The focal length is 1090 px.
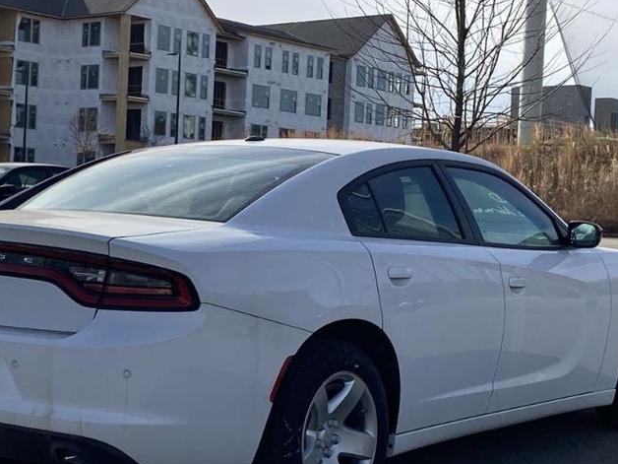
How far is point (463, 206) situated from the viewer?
536 centimetres

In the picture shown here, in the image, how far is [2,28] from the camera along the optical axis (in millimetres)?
73142

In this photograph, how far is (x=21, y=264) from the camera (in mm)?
3909

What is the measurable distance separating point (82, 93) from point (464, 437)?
233 ft

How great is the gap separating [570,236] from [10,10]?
71100 millimetres

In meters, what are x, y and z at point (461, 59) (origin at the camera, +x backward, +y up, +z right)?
(-14.88, 2.33, 2.06)

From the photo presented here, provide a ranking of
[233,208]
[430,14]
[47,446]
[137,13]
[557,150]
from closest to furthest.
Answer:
1. [47,446]
2. [233,208]
3. [430,14]
4. [557,150]
5. [137,13]

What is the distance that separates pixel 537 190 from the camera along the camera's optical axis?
3069cm

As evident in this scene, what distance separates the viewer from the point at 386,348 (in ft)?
15.0

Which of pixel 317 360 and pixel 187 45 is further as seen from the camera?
pixel 187 45

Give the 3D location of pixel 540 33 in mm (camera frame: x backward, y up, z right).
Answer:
(-16186, 2908, 3403)

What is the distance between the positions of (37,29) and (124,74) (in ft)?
23.5

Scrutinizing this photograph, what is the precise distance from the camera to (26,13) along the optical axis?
238ft

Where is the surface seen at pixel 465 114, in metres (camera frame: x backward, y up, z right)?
(-15.56, 1.66, 2.22)

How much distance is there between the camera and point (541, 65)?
20.4 meters

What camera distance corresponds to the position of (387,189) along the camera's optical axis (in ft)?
16.3

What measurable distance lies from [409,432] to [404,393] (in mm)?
208

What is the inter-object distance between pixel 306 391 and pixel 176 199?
1079 millimetres

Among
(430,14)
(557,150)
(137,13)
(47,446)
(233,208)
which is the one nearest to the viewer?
(47,446)

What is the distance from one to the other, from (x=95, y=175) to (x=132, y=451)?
76.9 inches

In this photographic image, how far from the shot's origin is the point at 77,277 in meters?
3.83

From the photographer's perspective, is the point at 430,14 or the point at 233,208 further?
the point at 430,14

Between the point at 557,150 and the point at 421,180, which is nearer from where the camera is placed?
the point at 421,180
